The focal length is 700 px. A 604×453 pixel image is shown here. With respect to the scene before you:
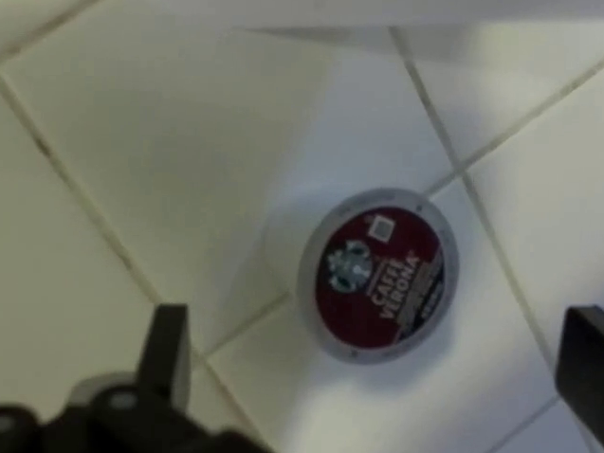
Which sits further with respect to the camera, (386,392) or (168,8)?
(386,392)

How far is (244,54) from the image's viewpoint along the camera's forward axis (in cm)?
21.1

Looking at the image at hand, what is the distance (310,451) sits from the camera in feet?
0.827

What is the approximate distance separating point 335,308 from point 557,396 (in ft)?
0.486

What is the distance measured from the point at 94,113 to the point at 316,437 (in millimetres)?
138

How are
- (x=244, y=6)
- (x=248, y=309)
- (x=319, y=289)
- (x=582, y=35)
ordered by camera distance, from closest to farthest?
(x=319, y=289), (x=244, y=6), (x=248, y=309), (x=582, y=35)

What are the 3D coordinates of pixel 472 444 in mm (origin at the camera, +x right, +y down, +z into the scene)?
(68, 88, 281)

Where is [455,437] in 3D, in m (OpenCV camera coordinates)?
(0.060, 0.083, 0.277)

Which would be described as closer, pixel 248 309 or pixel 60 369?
pixel 60 369

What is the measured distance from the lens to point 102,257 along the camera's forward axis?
8.16 inches

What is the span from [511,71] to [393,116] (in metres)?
0.048

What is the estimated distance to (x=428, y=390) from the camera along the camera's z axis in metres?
0.266

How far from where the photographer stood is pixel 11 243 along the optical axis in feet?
0.642

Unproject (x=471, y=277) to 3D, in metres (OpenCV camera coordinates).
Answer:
(0.062, 0.019, 0.262)

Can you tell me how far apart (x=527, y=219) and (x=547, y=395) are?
0.078 m

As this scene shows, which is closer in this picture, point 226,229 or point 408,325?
point 408,325

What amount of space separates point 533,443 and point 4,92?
0.798 ft

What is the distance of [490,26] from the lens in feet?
0.794

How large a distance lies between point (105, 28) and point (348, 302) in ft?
0.335

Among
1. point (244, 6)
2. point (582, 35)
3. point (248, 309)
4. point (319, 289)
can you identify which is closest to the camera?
point (319, 289)

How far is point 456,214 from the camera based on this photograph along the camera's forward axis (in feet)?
0.831

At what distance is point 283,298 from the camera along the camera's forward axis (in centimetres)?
23.4

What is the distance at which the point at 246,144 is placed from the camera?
0.217 meters
